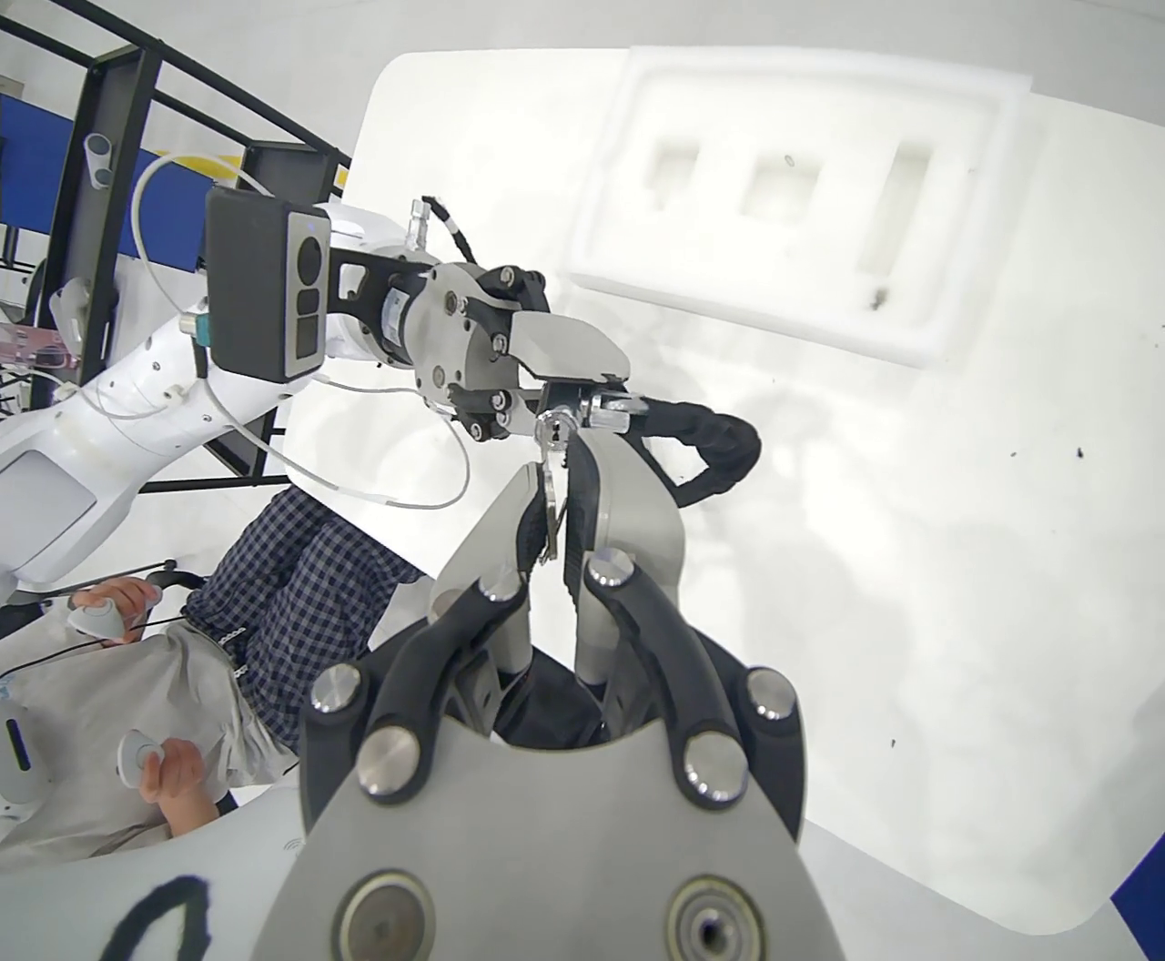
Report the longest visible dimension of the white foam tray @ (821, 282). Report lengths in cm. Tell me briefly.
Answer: Maybe 31.3 centimetres.
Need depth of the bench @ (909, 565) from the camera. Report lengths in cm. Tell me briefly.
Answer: That's 32.6 centimetres.
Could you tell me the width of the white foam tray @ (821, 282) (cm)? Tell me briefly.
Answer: Maybe 21.1 centimetres.
